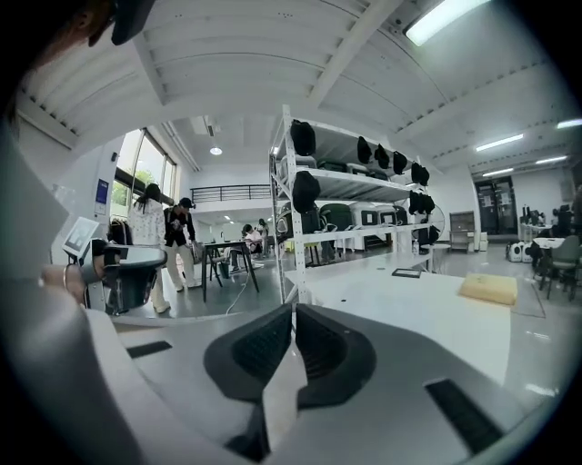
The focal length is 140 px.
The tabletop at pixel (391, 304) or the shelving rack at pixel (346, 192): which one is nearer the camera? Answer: The tabletop.
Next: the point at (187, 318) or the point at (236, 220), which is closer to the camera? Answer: The point at (187, 318).
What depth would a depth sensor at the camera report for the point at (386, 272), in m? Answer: 0.70 metres.
